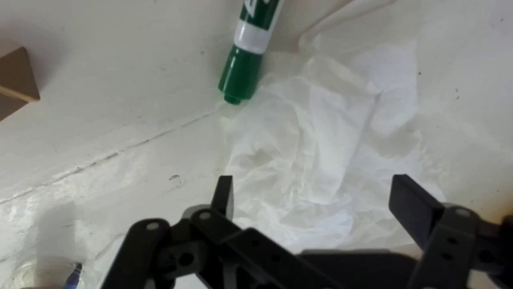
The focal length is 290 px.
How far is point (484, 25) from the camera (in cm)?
17.4
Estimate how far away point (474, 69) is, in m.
0.188
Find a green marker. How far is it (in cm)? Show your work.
Position in the image: (245, 78)
Edge pixels: (234, 44), (263, 53)
Span in the image = √((263 - 234)² + (53 - 44)²) = 30 px
Real span ≈ 1.4 cm
Depth = focal length · real span / span in the image = 290 · 1.4 / 30 = 13.5 cm
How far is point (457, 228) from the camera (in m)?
0.100
